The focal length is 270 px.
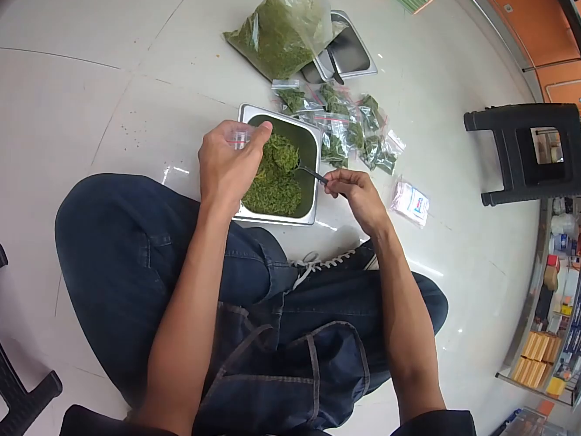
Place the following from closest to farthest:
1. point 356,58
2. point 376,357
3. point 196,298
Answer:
1. point 196,298
2. point 376,357
3. point 356,58

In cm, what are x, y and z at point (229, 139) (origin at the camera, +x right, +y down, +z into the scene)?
(-7.5, -10.0, 32.4)

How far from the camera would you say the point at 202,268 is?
0.865 feet

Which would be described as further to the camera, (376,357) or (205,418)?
(376,357)

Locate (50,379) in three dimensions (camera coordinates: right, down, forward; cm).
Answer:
(-46.9, 33.1, 29.9)

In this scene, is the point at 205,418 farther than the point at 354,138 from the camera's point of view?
No

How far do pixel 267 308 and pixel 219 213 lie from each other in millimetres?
198

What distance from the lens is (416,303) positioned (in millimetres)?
346

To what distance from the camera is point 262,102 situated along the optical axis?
49.1cm

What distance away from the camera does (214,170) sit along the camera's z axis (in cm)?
27.2

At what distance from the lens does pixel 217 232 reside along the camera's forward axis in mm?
270

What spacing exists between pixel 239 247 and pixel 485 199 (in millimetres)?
969

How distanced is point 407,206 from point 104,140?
2.226ft

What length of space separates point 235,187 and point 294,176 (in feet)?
0.736

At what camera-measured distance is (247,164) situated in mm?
281

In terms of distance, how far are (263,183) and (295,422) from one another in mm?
398

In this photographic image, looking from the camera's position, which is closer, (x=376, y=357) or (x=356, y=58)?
(x=376, y=357)

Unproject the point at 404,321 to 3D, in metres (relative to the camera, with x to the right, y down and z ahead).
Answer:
(0.169, 0.145, 0.341)

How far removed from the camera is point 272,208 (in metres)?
0.434

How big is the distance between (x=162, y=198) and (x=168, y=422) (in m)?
0.245

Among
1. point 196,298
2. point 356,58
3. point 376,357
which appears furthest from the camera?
point 356,58

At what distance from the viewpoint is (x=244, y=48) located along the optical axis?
0.442 meters

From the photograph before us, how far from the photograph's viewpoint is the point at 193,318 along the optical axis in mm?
260
